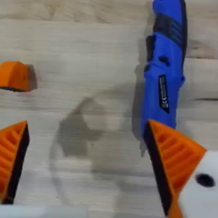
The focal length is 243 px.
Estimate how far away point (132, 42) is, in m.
0.360
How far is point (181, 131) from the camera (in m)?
0.360
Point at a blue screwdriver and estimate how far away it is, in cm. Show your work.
Position in the image: (164, 73)
Edges: (145, 66), (183, 68)
Size in the image = √((183 - 145)² + (68 - 66)²) = 38 px
Real size ≈ 4.9 cm
Depth = focal length × real size / size in the image = 243 × 4.9 / 38 = 31.3 cm
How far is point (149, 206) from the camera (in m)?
0.367
